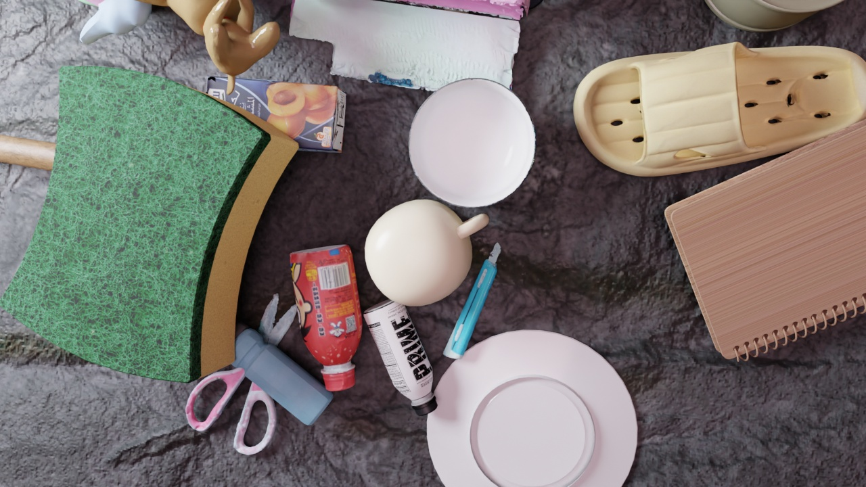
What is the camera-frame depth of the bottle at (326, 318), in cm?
60.1
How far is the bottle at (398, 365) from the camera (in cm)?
60.8
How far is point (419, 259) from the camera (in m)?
0.52
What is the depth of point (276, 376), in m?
0.59
